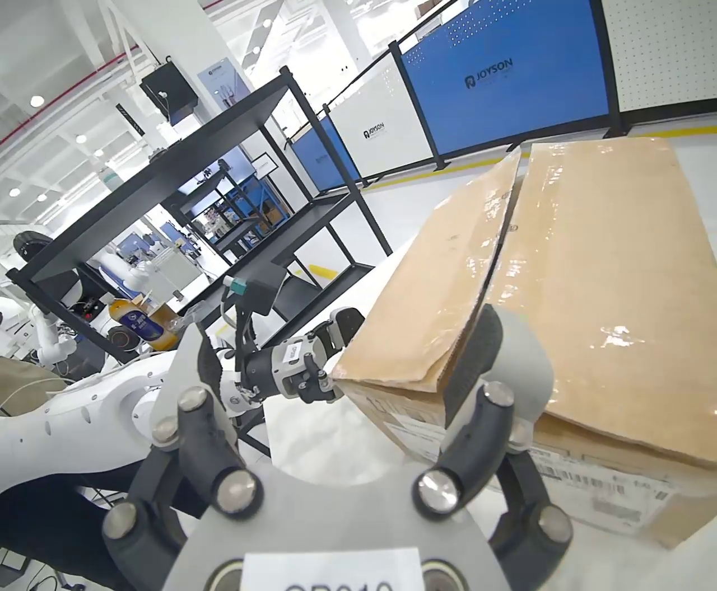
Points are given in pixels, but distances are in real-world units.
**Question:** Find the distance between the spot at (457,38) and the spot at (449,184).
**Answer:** About 1039mm.

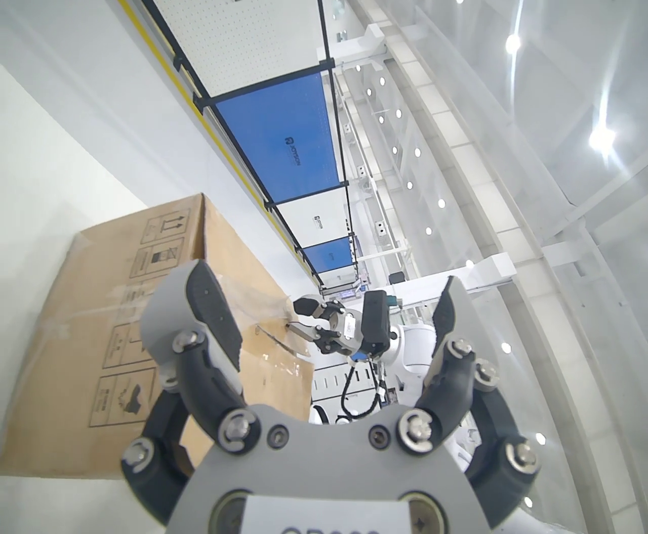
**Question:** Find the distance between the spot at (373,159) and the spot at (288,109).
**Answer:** About 6161mm.

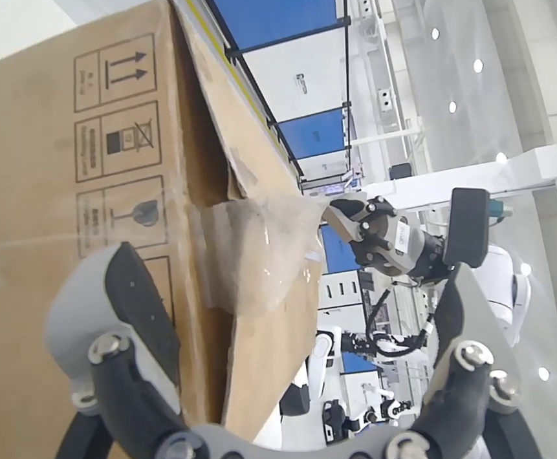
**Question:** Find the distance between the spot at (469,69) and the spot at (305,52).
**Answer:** About 5743mm.

